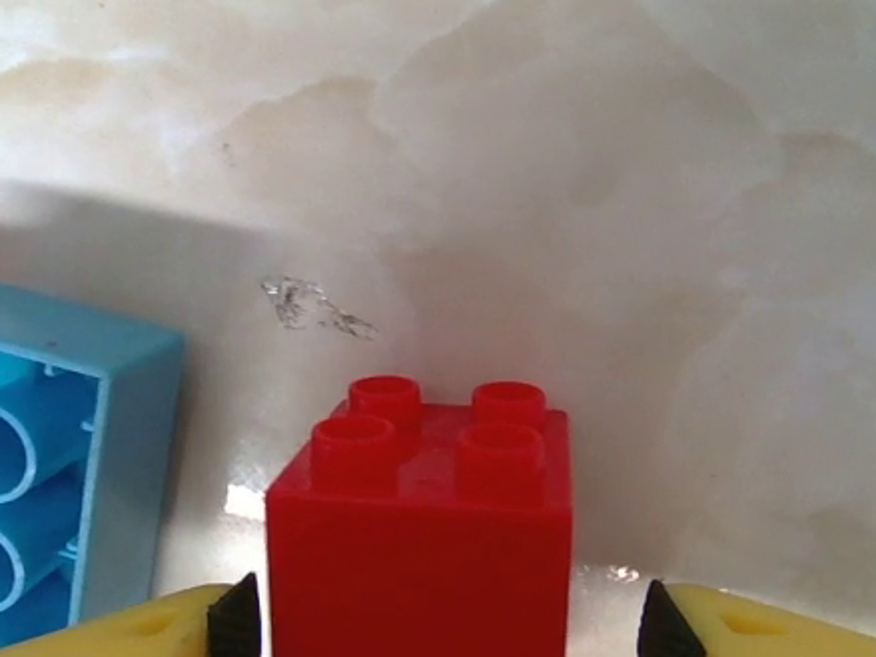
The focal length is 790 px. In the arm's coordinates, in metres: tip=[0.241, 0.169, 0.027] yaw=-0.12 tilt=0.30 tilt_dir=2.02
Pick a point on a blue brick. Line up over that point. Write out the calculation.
Blue brick: at (14, 408)
Where the gripper would land: (448, 622)
Error right in the picture ≈ -0.052 m
Error up in the picture ≈ 0.025 m
Picture right, in the arm's axes = (cos(yaw), sin(yaw)) = (cos(-0.12), sin(-0.12)) = (0.993, -0.120)
Picture up, in the arm's axes = (-sin(yaw), cos(yaw)) = (0.120, 0.993)
Move = error right × picture right + error up × picture up = -0.052 × (0.993, -0.120) + 0.025 × (0.120, 0.993) = (-0.049, 0.031) m
Target = tip + move = (0.241, 0.169) + (-0.049, 0.031) = (0.192, 0.200) m
Length of the move = √((-0.049)² + 0.031²) = 0.058 m
Lined up before moving (within 0.02 m)? 0.058 ≥ 0.02, so no
